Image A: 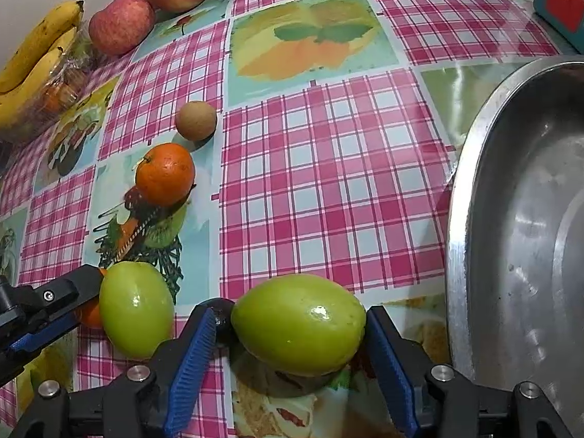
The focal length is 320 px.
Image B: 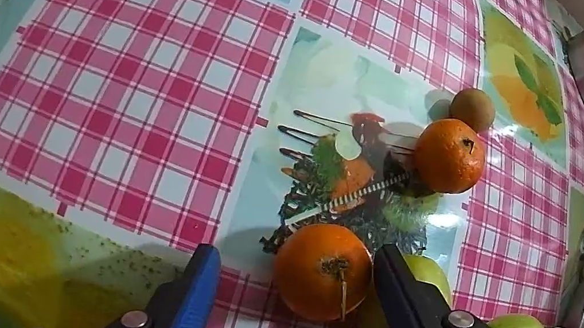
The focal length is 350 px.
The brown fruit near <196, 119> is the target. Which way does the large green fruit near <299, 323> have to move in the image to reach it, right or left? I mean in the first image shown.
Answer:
Left.
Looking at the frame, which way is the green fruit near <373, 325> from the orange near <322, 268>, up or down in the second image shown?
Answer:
Down.
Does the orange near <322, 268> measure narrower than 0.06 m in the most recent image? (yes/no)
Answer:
Yes.
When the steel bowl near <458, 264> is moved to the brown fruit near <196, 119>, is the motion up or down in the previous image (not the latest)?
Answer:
Up.
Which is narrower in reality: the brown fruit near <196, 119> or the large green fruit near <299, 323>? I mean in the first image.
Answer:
The brown fruit.
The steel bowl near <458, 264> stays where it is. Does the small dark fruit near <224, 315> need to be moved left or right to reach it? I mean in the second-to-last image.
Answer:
Right.
